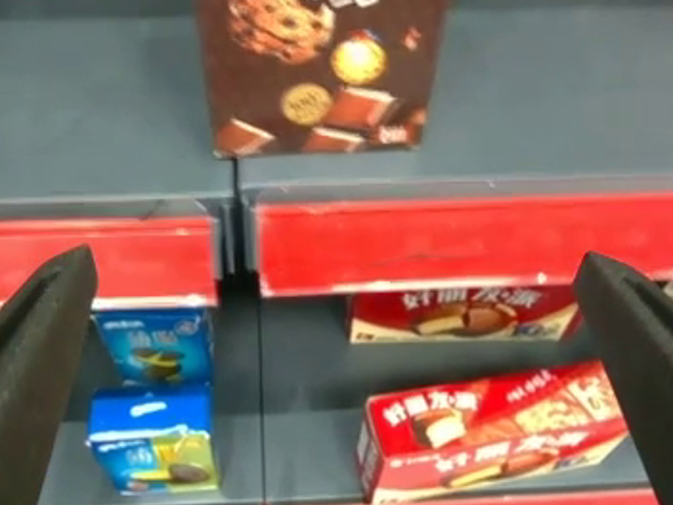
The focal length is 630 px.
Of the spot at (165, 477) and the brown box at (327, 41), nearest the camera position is the brown box at (327, 41).
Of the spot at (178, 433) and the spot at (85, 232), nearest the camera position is the spot at (85, 232).
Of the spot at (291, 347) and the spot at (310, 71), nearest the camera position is the spot at (310, 71).
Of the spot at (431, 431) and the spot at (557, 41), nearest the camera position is the spot at (557, 41).
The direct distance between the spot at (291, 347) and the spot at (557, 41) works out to 438 mm.
